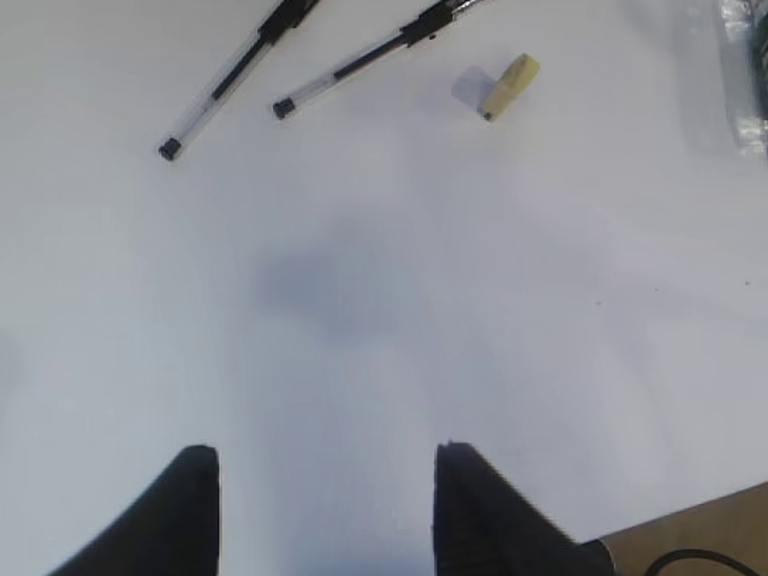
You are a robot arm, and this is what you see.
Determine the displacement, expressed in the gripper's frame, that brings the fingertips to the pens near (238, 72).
left by 4.4 cm, up by 5.8 cm, forward by 27.6 cm
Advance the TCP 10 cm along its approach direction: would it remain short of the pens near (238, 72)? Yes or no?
yes
